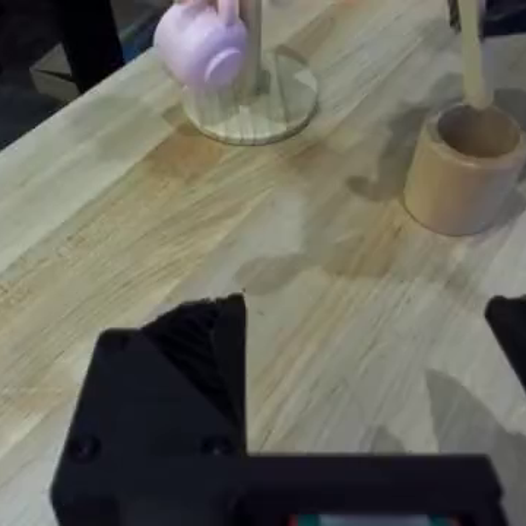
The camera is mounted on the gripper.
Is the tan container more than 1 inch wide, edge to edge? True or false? True.
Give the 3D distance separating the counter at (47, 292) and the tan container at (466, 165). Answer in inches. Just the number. 10
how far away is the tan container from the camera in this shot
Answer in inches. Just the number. 11
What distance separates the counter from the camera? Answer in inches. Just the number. 12
